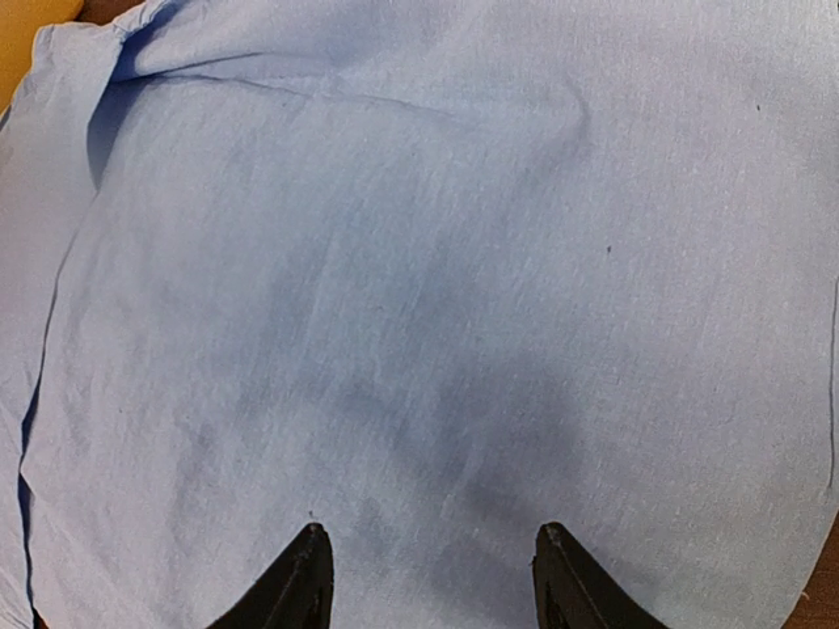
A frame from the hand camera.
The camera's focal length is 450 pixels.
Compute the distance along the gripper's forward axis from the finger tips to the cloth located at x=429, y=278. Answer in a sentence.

For the fingertips to be even with the cloth located at x=429, y=278, the arm must advance 7.1 cm.

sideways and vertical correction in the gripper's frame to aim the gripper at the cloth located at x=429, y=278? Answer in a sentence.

The in-plane displacement from the gripper axis to the cloth located at x=429, y=278 amounts to 0.1 cm left and 4.0 cm up.

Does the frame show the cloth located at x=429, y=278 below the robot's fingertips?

No.

